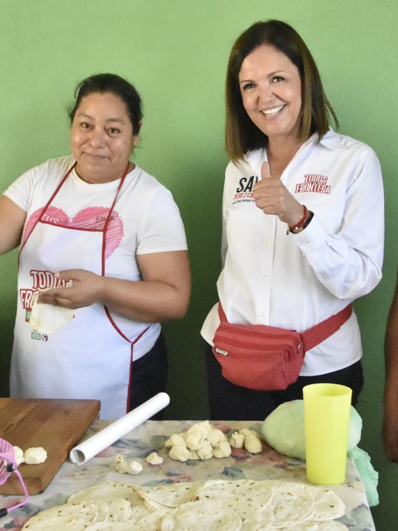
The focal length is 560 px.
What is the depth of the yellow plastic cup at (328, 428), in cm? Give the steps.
Opposite edges: (327, 383), (327, 486)
Real size ≈ 15.8 cm
Size in the image = 486 - 383 = 103 px
Depth = focal length × real size / size in the image = 560 × 15.8 / 103 = 85.9 cm
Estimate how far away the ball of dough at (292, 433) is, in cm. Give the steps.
Opposite edges: (261, 426), (360, 438)
Real size ≈ 17.6 cm
Size in the image = √((360 - 261)² + (438 - 426)²) = 100 px
Depth = focal length × real size / size in the image = 560 × 17.6 / 100 = 98.6 cm
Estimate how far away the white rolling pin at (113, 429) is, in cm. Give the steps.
Opposite edges: (70, 461), (168, 396)
Real size ≈ 21.7 cm
Size in the image = √((168 - 70)² + (461 - 396)²) = 118 px
Depth = focal length × real size / size in the image = 560 × 21.7 / 118 = 103.0 cm
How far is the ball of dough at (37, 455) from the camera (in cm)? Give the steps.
Opposite edges: (23, 455), (47, 455)
Real size ≈ 4.0 cm
Size in the image = 47 - 23 = 24 px
Depth = focal length × real size / size in the image = 560 × 4.0 / 24 = 93.3 cm
